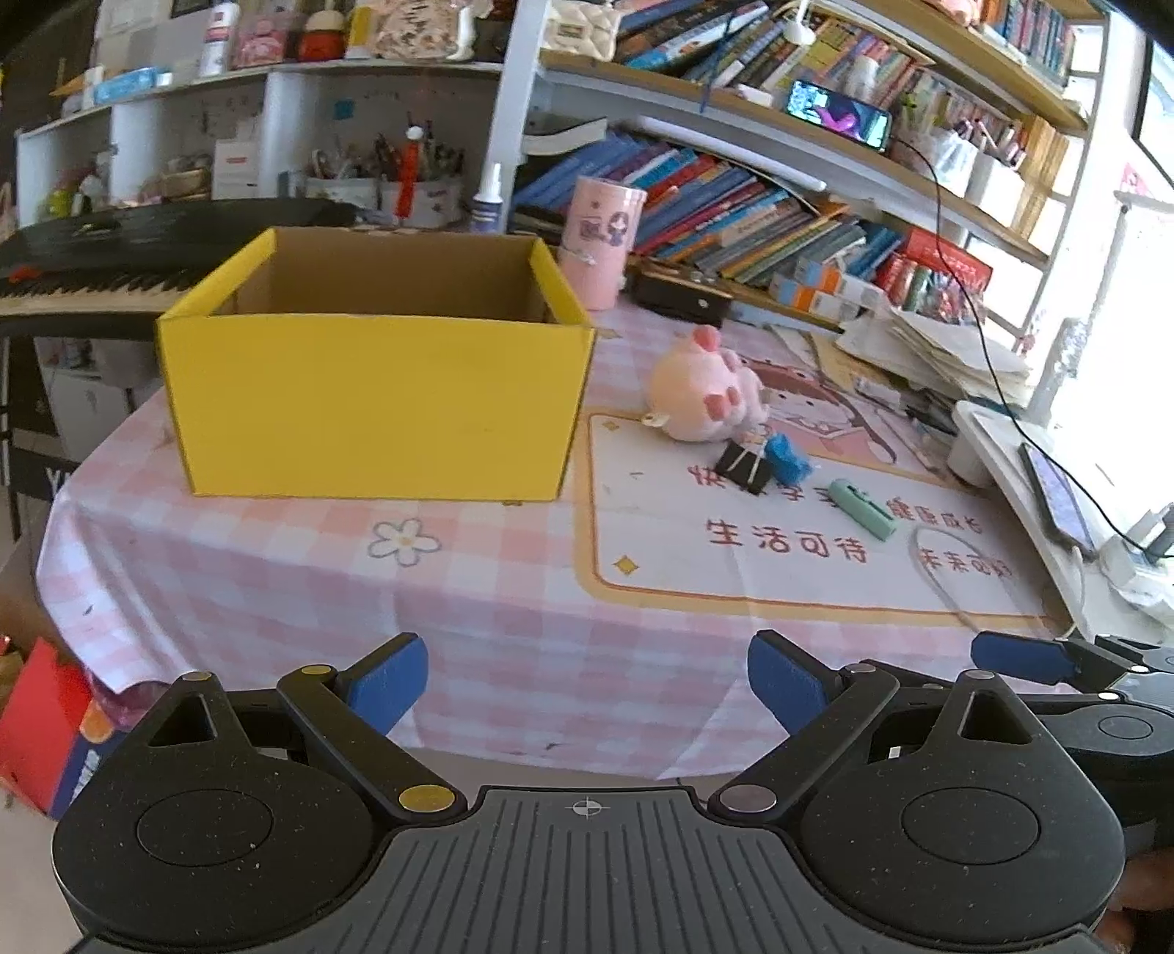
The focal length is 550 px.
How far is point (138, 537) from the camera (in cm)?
25.7
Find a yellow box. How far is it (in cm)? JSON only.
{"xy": [332, 362], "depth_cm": 25.1}
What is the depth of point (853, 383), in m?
0.666
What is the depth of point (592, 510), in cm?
35.1
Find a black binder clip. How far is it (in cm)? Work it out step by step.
Pixel: (739, 465)
Endpoints: (722, 455), (768, 481)
Apparent size = √((768 - 722)² + (481 - 455)²) = 53 px
True size ≈ 4.2 cm
Depth = focal length × true size / apparent size = 550 × 4.2 / 53 = 43.6 cm
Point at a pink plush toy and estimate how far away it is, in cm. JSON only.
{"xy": [703, 392], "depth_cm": 39.5}
